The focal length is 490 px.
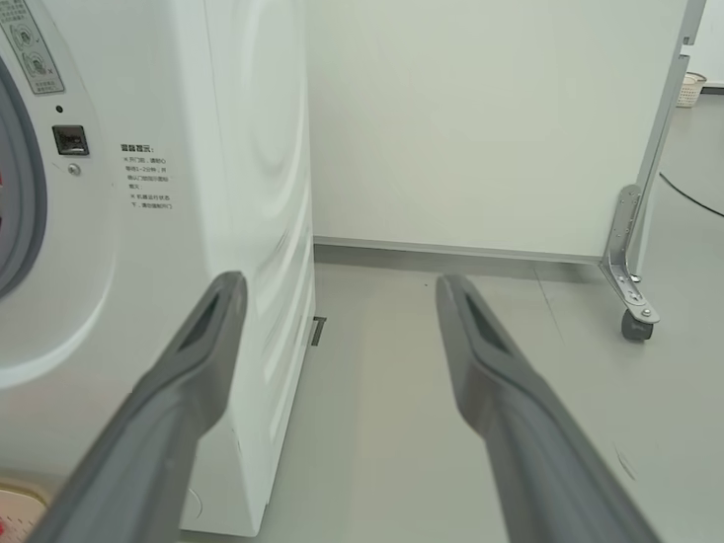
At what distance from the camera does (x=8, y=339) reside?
0.414 m

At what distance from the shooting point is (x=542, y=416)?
7.6 centimetres

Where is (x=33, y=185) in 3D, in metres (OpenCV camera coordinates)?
(-0.245, -0.065, 0.336)

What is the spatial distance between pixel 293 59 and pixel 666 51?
1.960ft

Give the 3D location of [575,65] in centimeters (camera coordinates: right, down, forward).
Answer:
(33.8, -33.3, 81.4)

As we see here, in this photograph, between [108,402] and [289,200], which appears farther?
[289,200]

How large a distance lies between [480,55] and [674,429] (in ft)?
2.094

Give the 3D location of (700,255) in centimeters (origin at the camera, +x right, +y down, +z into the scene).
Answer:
(78.0, -3.8, 118.9)

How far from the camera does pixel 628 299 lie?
900mm

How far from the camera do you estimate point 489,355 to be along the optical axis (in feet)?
0.294

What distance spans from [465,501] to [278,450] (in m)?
0.243

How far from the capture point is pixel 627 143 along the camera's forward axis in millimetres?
867

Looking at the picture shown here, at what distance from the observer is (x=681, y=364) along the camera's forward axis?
2.737 feet

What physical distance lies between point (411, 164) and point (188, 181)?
2.136 feet

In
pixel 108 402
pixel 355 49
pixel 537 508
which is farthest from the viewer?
pixel 355 49

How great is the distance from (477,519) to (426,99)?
2.156 ft

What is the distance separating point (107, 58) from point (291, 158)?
13.16 inches

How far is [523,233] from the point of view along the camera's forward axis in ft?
3.180

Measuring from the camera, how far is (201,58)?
1.014 feet

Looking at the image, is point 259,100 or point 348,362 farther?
point 348,362

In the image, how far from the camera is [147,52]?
280mm

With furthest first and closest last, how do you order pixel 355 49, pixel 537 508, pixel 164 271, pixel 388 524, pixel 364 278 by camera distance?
pixel 364 278 → pixel 355 49 → pixel 388 524 → pixel 164 271 → pixel 537 508

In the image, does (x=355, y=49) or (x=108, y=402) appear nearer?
(x=108, y=402)
